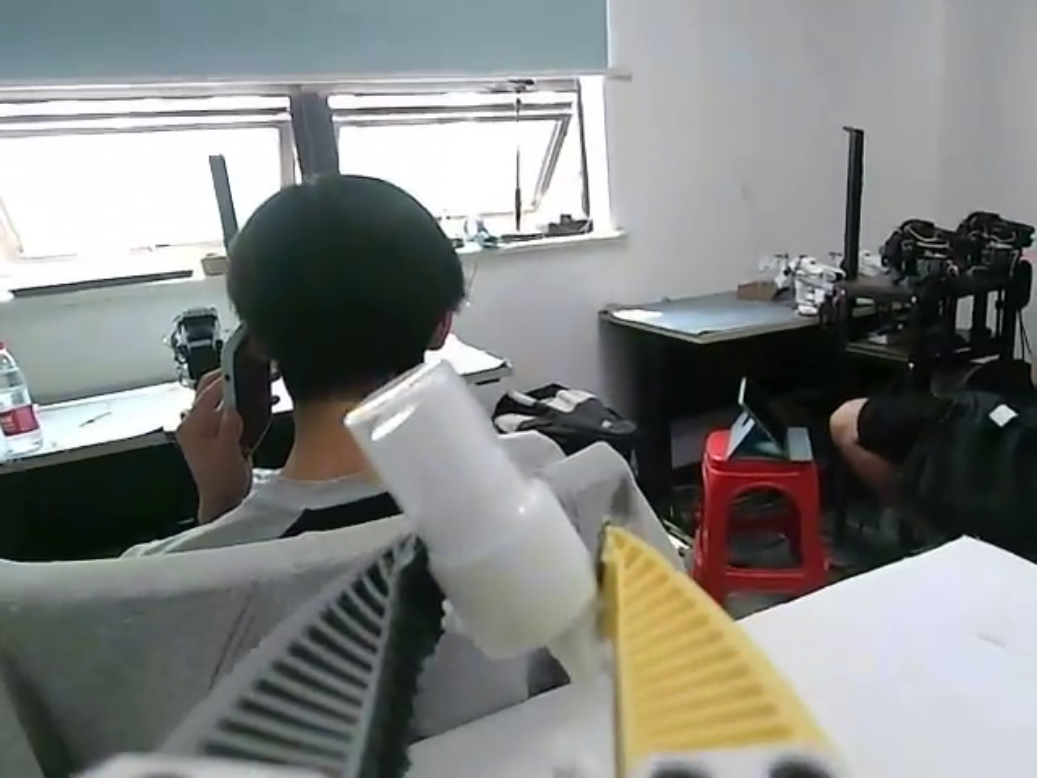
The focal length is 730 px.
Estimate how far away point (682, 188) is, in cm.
245.0
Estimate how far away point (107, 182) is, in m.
1.958
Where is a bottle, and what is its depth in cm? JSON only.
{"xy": [20, 425], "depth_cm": 152.9}
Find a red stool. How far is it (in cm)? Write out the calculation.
Location: (725, 477)
Opposite edges: (701, 518), (818, 505)
Span in the image = sqrt((818 - 701)^2 + (518 - 505)^2) = 118 px
Physical span: about 26.4 cm
Depth = focal length * physical span / span in the image = 730 * 26.4 / 118 = 163.3 cm
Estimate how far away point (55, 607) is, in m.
0.483
